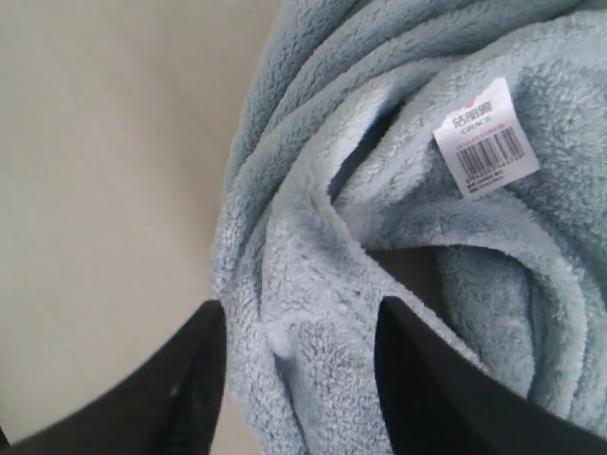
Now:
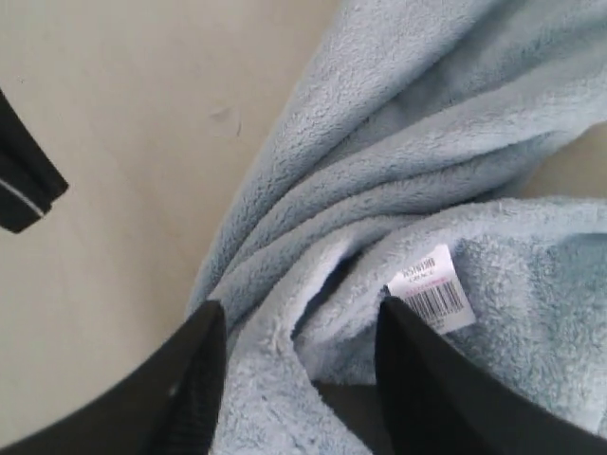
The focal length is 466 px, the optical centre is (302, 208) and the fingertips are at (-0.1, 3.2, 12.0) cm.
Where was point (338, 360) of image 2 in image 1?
[385, 226]
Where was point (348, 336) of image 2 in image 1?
[394, 199]
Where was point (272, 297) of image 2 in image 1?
[304, 153]
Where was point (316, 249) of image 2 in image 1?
[351, 101]
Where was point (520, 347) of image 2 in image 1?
[593, 187]
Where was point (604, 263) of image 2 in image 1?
out of view
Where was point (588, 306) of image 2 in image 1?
out of view
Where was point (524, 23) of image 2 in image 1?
out of view
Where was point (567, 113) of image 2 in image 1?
out of view
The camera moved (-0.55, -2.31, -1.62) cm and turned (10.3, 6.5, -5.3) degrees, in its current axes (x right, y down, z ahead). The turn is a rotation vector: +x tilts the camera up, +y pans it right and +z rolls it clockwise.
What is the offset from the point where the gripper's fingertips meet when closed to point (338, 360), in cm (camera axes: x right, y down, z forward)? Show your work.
In image 1: (385, 226)
Lens distortion: small
Without the rotation = (385, 226) rotated by (-10.3, -6.5, 5.3) degrees = (327, 316)
Parallax in y = 316 − 360 = -44 px
Pixels from centre = 316 − 208 = 108 px
Depth = (focal length × move down − pixels from centre × move ahead) / parallax = (466 × (-2.31) − 108 × (-1.62)) / (-44) = (-1076.46 − (-174.96)) / (-44) = -901.5 / (-44) = 20.5 cm
Right of the camera = (x − centre x) × depth / focal length = (338 − 302) × 20.5 / 466 = 1.6 cm
Down from the camera = (y − centre y) × depth / focal length = (360 − 208) × 20.5 / 466 = 6.7 cm
From the fingertips = (right, down, depth) − fingertips = (1.6, 6.7, 20.5) − (-0.1, 3.2, 12.0) = (1.7, 3.5, 8.5) cm
Would the fingertips close on that exact spot? no
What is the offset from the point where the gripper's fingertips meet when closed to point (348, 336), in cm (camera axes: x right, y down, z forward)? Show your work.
In image 1: (394, 199)
Lens distortion: small
Without the rotation = (394, 199) rotated by (-10.3, -6.5, 5.3) degrees = (337, 289)
Parallax in y = 289 − 336 = -47 px
Pixels from centre = 289 − 208 = 81 px
Depth = (focal length × move down − pixels from centre × move ahead) / parallax = (466 × (-2.31) − 81 × (-1.62)) / (-47) = (-1076.46 − (-131.22)) / (-47) = -945.24 / (-47) = 20.1 cm
Right of the camera = (x − centre x) × depth / focal length = (348 − 302) × 20.1 / 466 = 2.0 cm
Down from the camera = (y − centre y) × depth / focal length = (336 − 208) × 20.1 / 466 = 5.5 cm
From the fingertips = (right, down, depth) − fingertips = (2.0, 5.5, 20.1) − (-0.1, 3.2, 12.0) = (2.1, 2.3, 8.1) cm
Would the fingertips close on that exact spot? no
